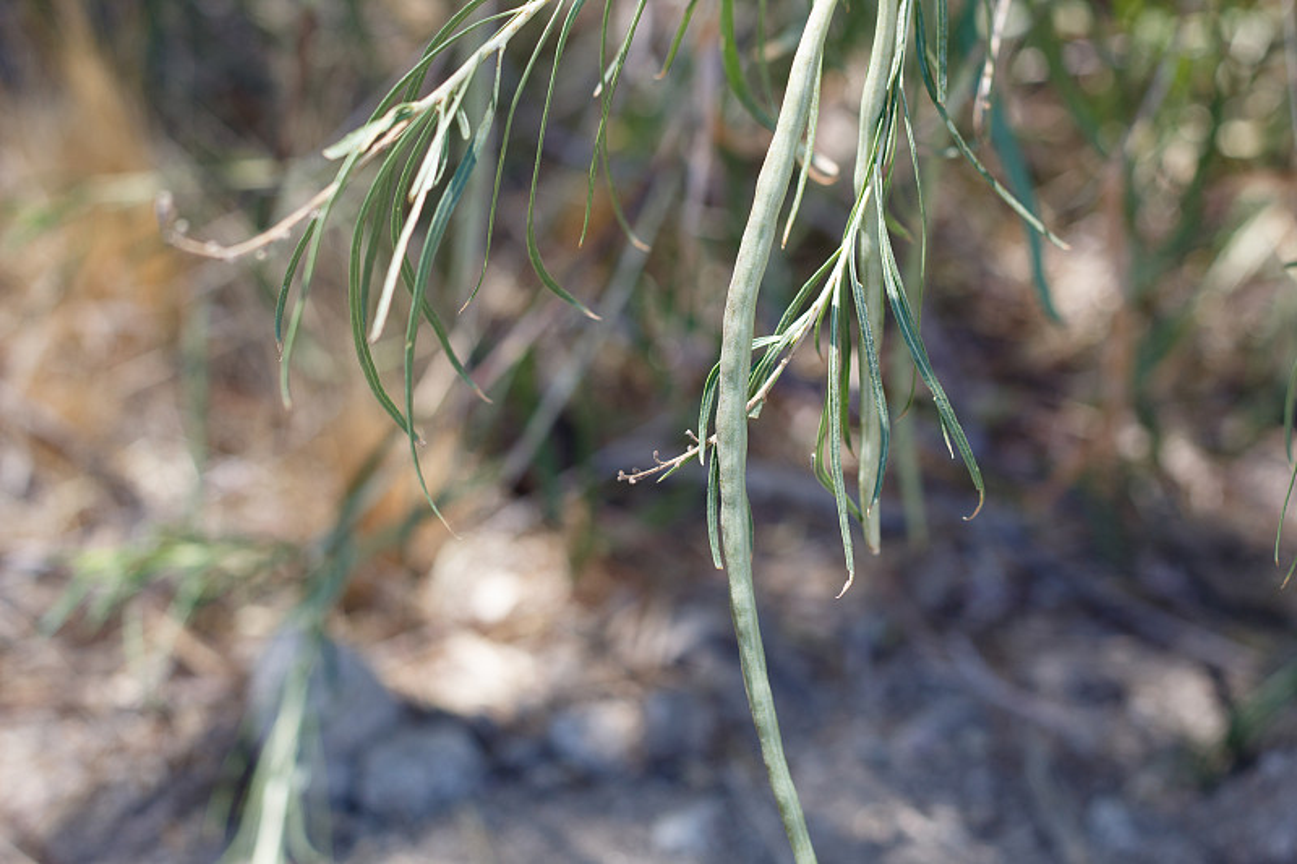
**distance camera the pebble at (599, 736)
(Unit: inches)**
36.9

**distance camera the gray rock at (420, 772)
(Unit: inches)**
35.6

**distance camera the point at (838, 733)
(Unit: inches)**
37.3

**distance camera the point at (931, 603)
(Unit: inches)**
40.5

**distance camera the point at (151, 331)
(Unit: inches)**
48.2

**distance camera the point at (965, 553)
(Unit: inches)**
41.6

